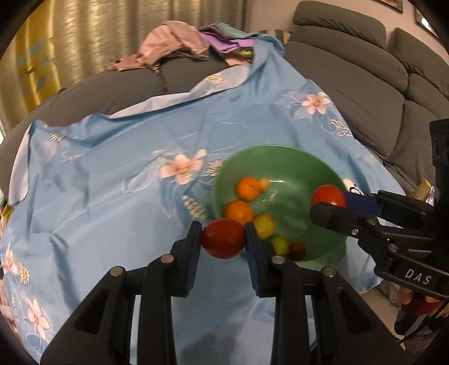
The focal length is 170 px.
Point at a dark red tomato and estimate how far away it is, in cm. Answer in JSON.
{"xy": [223, 238], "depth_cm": 10.2}
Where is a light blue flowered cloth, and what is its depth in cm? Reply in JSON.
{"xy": [112, 174], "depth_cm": 32.3}
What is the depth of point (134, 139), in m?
0.42
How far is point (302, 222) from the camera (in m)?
0.27
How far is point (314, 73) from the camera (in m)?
0.56
